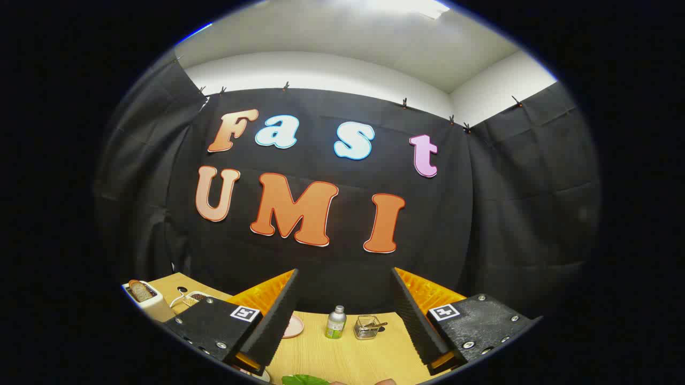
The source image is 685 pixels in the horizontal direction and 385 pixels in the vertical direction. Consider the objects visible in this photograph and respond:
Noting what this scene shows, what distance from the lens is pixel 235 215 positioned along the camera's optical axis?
28.02 inches

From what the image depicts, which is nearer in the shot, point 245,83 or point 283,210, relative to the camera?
point 283,210

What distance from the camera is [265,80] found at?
3.730ft

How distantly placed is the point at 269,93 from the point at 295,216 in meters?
0.965

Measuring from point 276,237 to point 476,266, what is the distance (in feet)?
3.556

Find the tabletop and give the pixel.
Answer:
(348, 355)

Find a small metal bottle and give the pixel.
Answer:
[335,322]

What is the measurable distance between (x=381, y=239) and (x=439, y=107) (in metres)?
1.783

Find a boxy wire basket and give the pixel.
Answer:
(366,327)

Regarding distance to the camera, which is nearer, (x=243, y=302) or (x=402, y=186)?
(x=243, y=302)

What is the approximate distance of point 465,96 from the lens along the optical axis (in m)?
1.368

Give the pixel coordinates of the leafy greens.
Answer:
[304,380]

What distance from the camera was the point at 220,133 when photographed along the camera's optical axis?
780 millimetres

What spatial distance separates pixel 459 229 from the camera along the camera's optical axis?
0.860 m

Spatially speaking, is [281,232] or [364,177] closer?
[281,232]

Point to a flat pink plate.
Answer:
[294, 326]

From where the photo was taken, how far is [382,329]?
452 mm

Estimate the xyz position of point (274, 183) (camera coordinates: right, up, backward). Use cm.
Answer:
(-33.8, 8.6, -75.5)

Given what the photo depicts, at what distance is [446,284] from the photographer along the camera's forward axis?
2.539ft

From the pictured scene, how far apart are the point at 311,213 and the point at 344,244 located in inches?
8.30

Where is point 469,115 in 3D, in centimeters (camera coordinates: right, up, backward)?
(132.0, 105.5, -135.6)

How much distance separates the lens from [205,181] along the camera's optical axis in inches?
28.26
